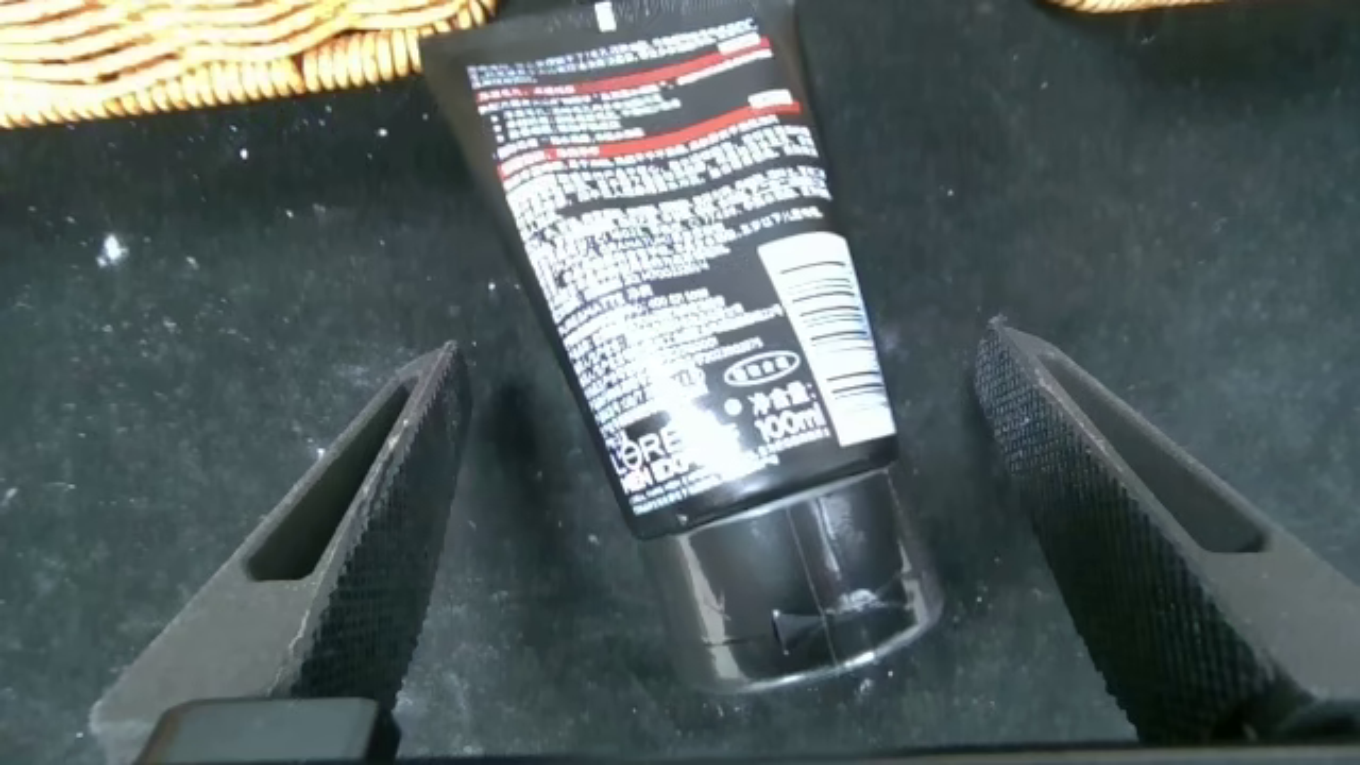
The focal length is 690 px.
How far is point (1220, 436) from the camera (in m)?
0.158
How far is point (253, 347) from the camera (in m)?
0.136
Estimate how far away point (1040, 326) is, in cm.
15.4
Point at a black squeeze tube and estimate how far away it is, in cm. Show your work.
Position in the image: (681, 277)
Endpoints: (563, 373), (862, 298)
Apparent size = sqrt((862 - 563)^2 + (373 - 298)^2) = 308 px
Actual size: about 5.4 cm
Depth = focal length * actual size / apparent size = 690 * 5.4 / 308 = 12.1 cm
